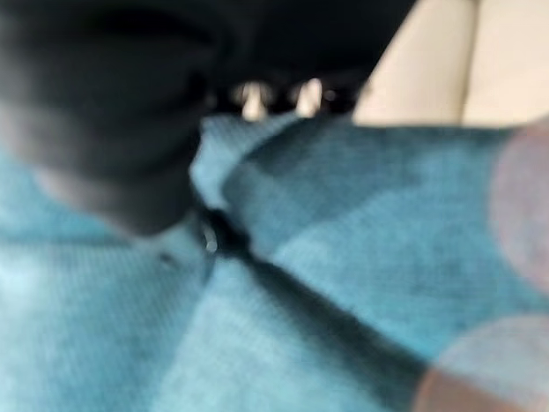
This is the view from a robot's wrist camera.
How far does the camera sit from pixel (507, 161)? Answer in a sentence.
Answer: Pixel (507, 161) is at a depth of 4.0 in.
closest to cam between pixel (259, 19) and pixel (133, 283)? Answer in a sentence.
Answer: The nearer to the camera, of pixel (259, 19) and pixel (133, 283), is pixel (259, 19).
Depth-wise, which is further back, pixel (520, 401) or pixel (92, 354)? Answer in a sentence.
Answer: In terms of distance to the camera, between pixel (520, 401) and pixel (92, 354) the larger belongs to pixel (92, 354).
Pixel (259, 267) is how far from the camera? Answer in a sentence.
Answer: The z-distance from the camera to pixel (259, 267) is 4.6 in.
